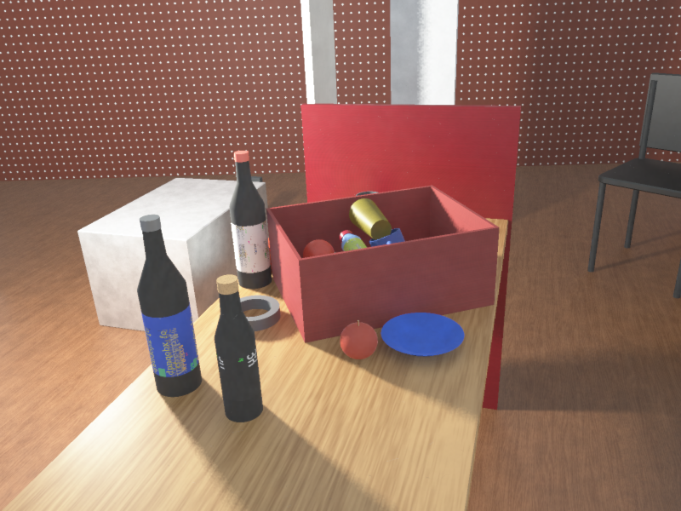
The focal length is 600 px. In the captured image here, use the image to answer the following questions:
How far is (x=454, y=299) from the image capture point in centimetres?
119.5

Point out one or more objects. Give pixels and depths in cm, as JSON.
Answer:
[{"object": "plate", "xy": [422, 334], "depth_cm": 113.0}, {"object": "bottle", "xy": [237, 355], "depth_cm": 87.7}, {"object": "cup", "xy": [369, 219], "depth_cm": 127.0}]

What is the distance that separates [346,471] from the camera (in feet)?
2.698

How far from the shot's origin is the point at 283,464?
0.839 m

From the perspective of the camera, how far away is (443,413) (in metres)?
0.925

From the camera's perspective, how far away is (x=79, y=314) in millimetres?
2632

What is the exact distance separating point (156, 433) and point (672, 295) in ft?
7.802

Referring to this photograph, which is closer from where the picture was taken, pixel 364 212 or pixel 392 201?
pixel 364 212

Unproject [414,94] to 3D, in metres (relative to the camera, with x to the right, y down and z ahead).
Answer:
(0.354, -0.762, 2.854)

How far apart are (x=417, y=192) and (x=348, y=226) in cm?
18.3

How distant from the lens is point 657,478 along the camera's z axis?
1.637 meters

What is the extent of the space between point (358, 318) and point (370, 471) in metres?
0.367

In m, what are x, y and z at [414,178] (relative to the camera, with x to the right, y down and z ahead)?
(0.208, -0.218, 1.700)

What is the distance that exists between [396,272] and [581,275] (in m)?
1.933

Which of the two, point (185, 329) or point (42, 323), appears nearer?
point (185, 329)

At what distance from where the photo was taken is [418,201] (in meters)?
1.422

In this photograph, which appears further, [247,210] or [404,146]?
[404,146]

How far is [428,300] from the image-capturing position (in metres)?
1.176
